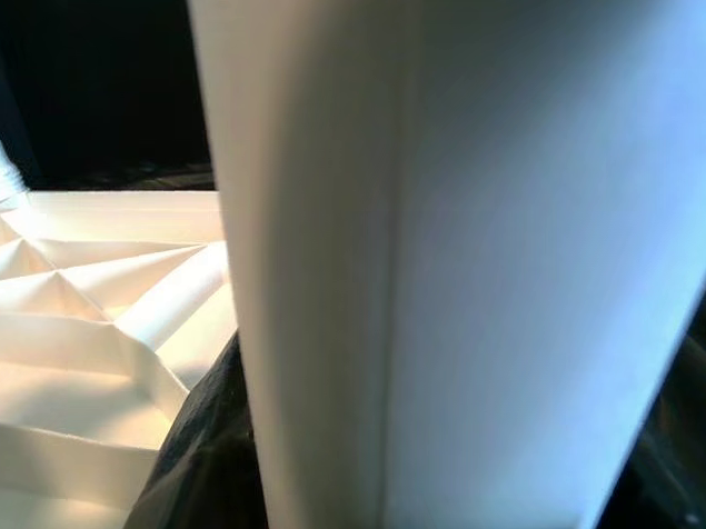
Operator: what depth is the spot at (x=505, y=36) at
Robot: Approximately 39 mm.
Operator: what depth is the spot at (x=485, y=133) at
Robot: Approximately 41 mm.
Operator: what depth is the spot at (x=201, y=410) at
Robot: Approximately 65 mm.
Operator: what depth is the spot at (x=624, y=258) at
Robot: Approximately 47 mm.
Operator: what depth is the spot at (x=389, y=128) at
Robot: Approximately 41 mm.
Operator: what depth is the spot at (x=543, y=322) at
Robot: Approximately 48 mm.
